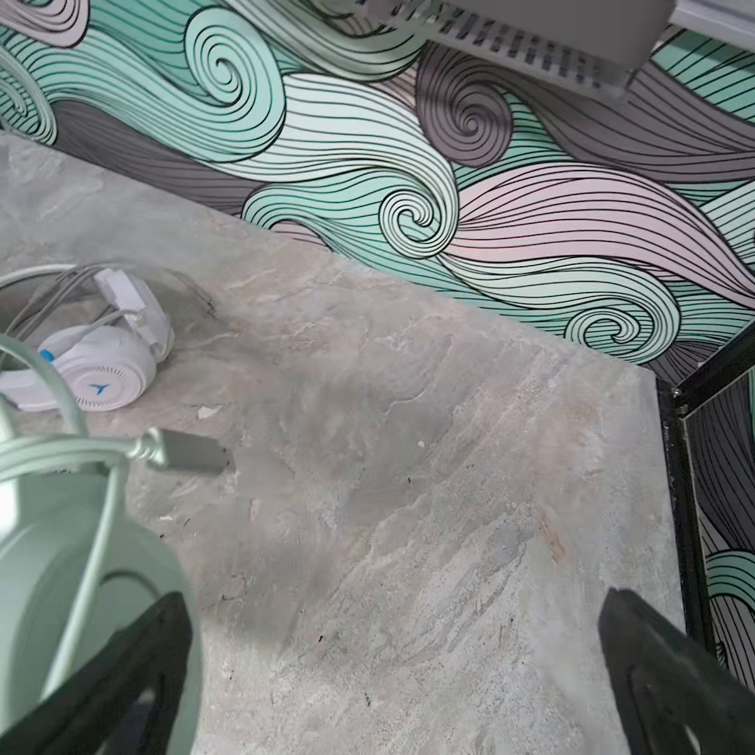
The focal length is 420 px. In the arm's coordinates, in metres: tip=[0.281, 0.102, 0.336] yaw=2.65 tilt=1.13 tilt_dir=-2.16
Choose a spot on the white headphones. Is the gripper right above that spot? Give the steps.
White headphones: pixel (103, 357)
Where the gripper would land: (313, 691)
Offset right in the image ≈ -0.225 m
Offset up in the image ≈ 0.237 m
Image right, in the arm's axes = (cos(yaw), sin(yaw)) = (cos(2.65), sin(2.65)) = (-0.882, 0.472)
Image up, in the arm's axes = (-sin(yaw), cos(yaw)) = (-0.472, -0.882)
Move = offset right · image right + offset up · image up = -0.225 · (-0.882, 0.472) + 0.237 · (-0.472, -0.882) = (0.087, -0.315) m
Goal = tip + move = (0.281, 0.102) + (0.087, -0.315) = (0.368, -0.213) m
Distance to move = √(0.087² + (-0.315)²) = 0.327 m
Lined up (within 0.02 m)? 0.327 ≥ 0.02, so no
